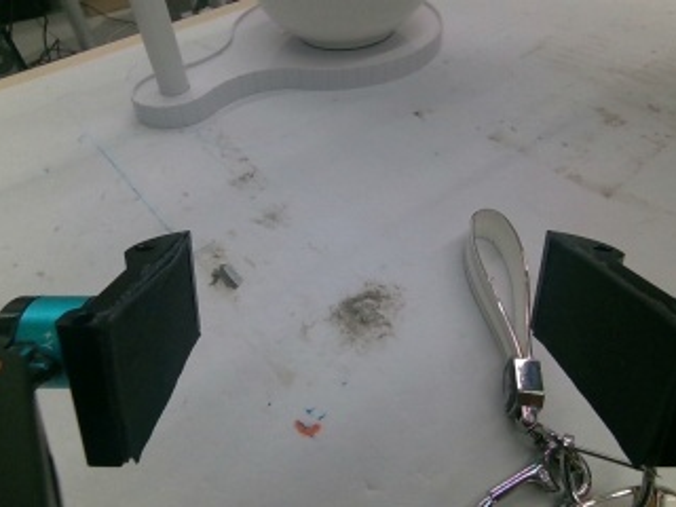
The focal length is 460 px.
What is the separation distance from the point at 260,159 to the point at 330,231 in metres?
0.075

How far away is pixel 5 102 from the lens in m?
0.332

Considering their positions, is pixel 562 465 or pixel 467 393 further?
pixel 467 393

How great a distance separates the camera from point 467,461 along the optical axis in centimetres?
15.1

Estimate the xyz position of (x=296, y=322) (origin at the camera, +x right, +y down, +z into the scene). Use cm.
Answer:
(-1.7, 2.9, 19.1)

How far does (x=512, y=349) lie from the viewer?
0.547 feet

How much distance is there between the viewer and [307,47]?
34.0cm

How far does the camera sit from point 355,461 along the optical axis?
0.153 m

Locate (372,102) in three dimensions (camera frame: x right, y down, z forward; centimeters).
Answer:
(2.3, -10.2, 30.9)

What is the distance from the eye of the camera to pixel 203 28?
1.327 feet

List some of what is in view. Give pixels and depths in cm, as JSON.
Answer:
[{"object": "strap", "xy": [497, 269], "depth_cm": 20.5}]

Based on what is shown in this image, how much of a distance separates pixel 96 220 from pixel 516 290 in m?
0.210

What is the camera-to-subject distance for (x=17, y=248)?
227 millimetres

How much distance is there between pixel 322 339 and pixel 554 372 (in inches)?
3.48

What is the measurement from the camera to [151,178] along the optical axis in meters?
0.261

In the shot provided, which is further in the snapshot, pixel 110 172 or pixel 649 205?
pixel 110 172

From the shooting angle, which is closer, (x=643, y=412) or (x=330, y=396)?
(x=643, y=412)

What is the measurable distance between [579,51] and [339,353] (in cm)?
31.3
